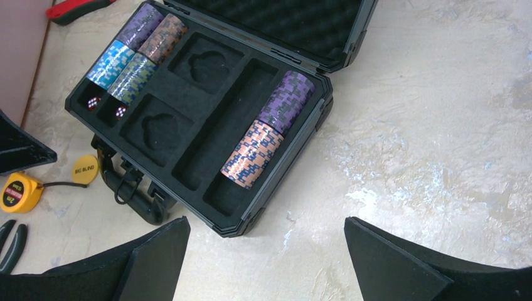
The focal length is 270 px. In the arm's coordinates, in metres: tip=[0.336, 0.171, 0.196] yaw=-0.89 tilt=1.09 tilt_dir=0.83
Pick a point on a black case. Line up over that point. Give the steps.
Black case: at (257, 37)
Where the gripper would land: (308, 235)
Error right in the image ≈ -0.044 m
Error up in the image ≈ 0.236 m
Image right, in the arm's axes = (cos(yaw), sin(yaw)) = (cos(-0.89), sin(-0.89)) = (0.629, -0.777)
Image up, in the arm's axes = (-sin(yaw), cos(yaw)) = (0.777, 0.629)
Move = error right × image right + error up × image up = -0.044 × (0.629, -0.777) + 0.236 × (0.777, 0.629) = (0.156, 0.183) m
Goal = tip + move = (0.336, 0.171) + (0.156, 0.183) = (0.492, 0.354) m
Length of the move = √(0.156² + 0.183²) = 0.240 m
Lined up to begin with (within 0.02 m)? 0.240 ≥ 0.02, so no
